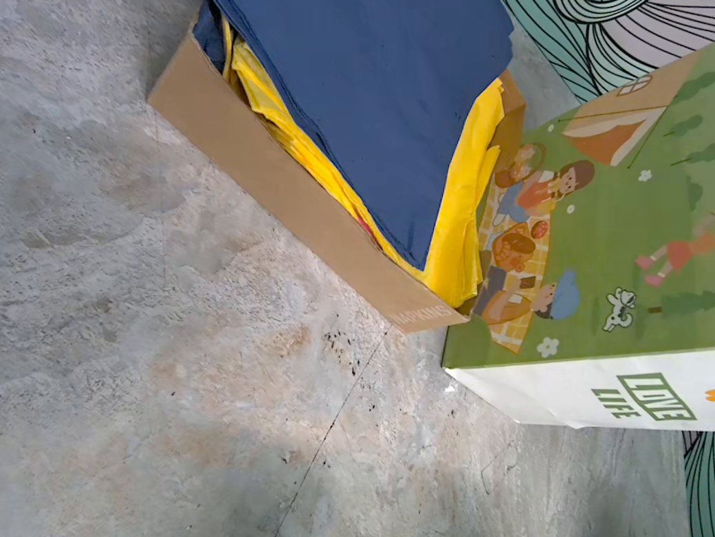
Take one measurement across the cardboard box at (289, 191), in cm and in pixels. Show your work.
Actual size ≈ 20.1 cm
Edges: (168, 66), (423, 329)
Size in pixels = sqrt((423 - 168)^2 + (329 - 66)^2) = 366 px
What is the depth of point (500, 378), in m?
0.327
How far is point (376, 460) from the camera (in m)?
0.293
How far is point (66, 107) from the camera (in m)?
0.208
